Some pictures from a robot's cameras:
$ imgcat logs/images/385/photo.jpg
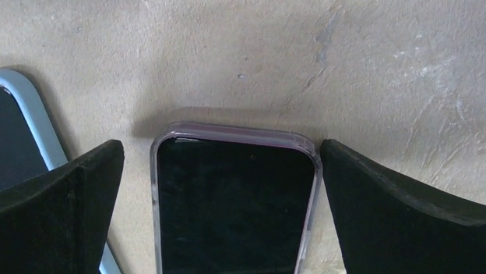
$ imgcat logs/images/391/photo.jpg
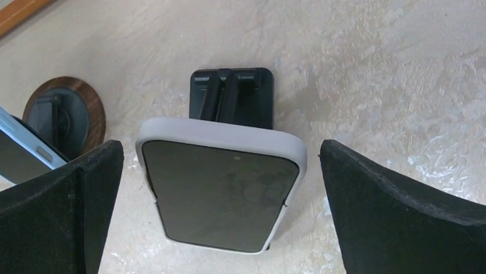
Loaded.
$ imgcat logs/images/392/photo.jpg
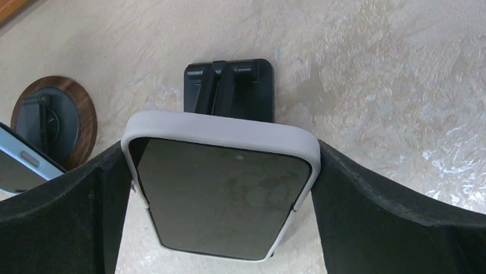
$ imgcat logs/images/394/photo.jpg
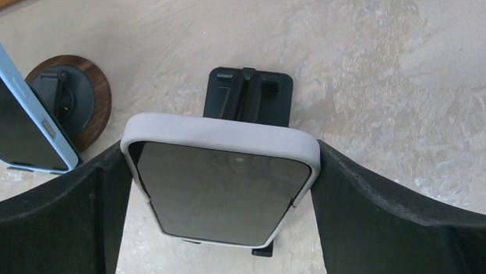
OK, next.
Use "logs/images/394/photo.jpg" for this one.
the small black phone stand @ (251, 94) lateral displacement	Right 0.8 inches
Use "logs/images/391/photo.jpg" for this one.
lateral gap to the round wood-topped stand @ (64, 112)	Left 5.8 inches
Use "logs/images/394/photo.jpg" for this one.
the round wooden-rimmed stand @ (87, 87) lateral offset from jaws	Left 4.7 inches
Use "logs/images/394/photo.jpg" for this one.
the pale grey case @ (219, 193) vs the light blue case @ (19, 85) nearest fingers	The pale grey case
